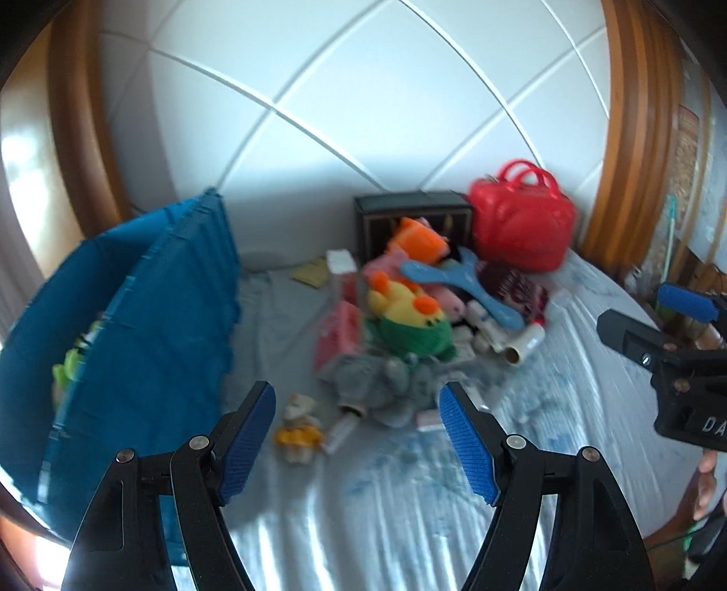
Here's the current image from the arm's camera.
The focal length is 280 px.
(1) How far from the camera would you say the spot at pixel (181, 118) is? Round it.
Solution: 18 in.
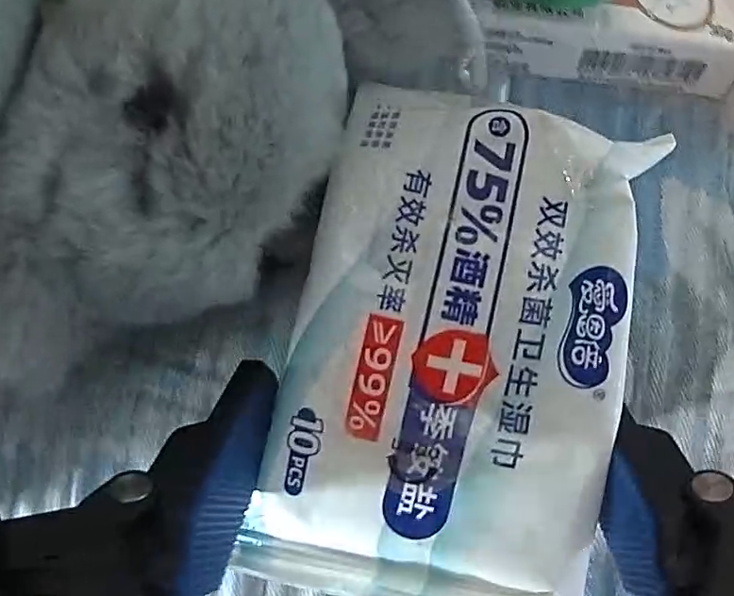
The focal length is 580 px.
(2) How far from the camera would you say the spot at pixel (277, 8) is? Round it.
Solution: 3 in.
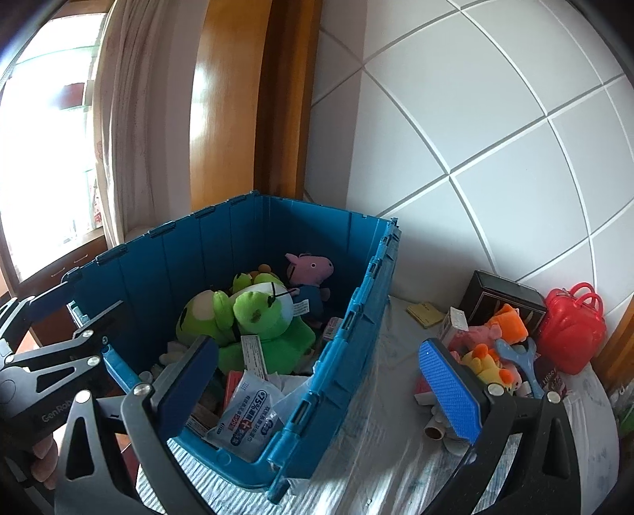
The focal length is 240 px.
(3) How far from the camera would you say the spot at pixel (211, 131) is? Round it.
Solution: 26 in.
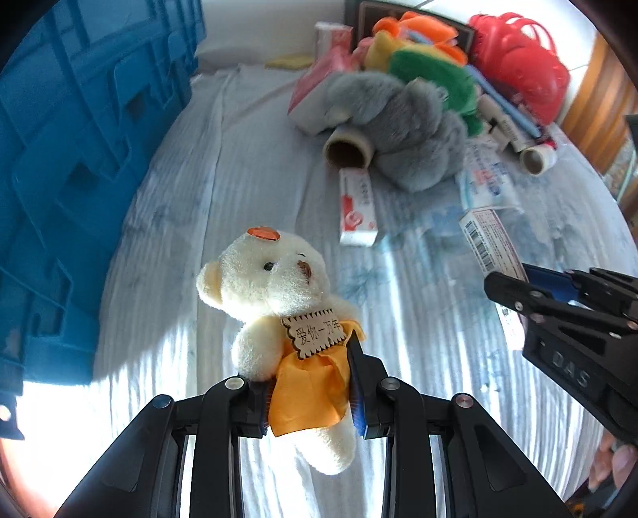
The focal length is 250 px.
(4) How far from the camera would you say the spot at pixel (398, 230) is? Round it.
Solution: 8 in.
